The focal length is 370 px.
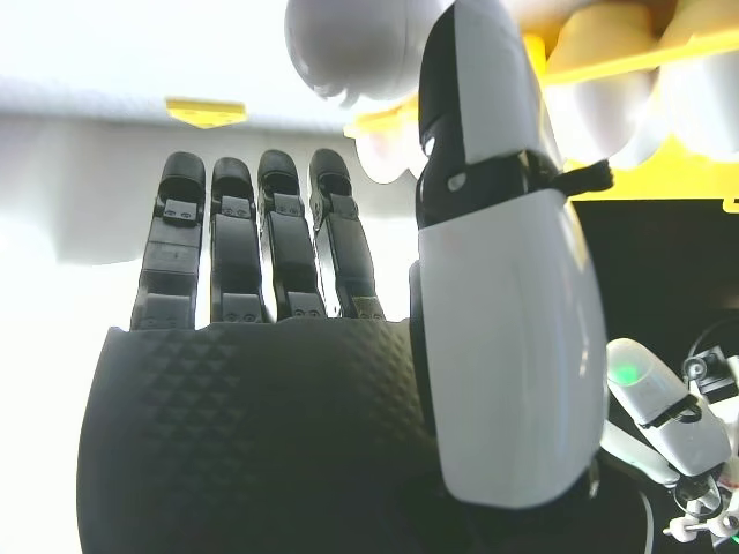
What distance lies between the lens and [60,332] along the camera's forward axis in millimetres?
322

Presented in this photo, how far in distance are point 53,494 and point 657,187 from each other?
564mm

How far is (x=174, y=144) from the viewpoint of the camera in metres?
0.353

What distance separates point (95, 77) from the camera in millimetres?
193

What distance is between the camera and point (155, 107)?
25.2 centimetres

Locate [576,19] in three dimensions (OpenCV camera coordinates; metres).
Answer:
(0.075, -0.102, 0.127)

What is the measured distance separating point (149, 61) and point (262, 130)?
0.748 ft

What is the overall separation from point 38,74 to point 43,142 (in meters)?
0.128

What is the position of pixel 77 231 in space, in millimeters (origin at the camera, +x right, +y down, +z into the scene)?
(-265, -60, 321)

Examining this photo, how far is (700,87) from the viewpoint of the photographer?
0.110m

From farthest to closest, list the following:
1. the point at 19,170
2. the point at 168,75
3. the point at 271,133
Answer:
the point at 271,133, the point at 19,170, the point at 168,75

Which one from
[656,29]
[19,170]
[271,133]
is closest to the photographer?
[656,29]

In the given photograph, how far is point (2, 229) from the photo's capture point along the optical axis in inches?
11.37

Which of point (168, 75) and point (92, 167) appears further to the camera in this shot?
point (92, 167)

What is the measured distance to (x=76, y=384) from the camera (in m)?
0.333

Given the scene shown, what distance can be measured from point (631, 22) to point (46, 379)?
1.532 feet

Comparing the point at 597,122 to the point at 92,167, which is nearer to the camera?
the point at 597,122

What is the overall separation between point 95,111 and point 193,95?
0.086m

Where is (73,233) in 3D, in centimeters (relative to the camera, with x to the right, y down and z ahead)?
(-26.8, -5.8, 31.9)

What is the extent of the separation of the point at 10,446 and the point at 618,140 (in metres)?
0.498

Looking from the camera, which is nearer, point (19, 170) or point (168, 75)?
point (168, 75)

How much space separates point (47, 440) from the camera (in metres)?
0.326

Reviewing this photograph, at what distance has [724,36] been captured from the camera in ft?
0.303
